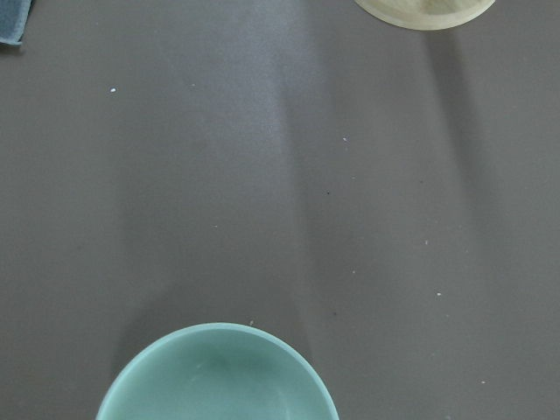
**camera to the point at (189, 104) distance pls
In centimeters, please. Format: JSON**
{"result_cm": 31.1}

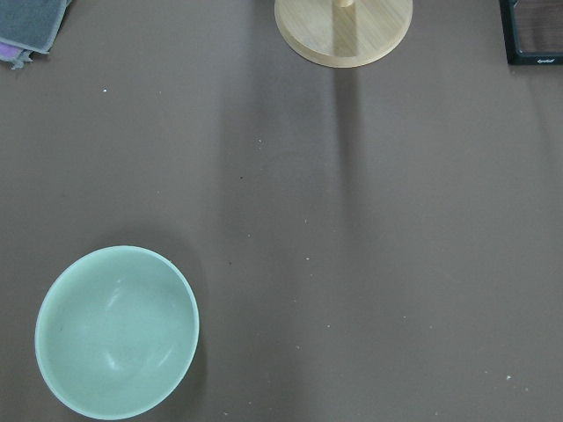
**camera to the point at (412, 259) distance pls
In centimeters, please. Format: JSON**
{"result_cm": 38.5}

